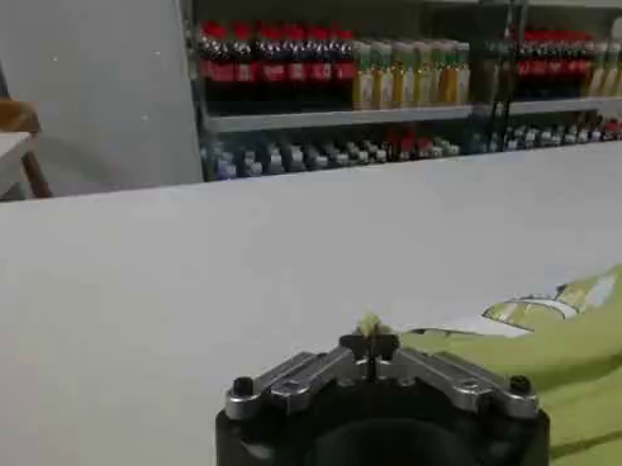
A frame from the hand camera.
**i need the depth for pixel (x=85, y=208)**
0.49 m

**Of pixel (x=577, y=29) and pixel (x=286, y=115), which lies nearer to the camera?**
pixel (x=286, y=115)

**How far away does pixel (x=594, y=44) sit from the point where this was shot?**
1.51 m

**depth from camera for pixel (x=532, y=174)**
0.58 m

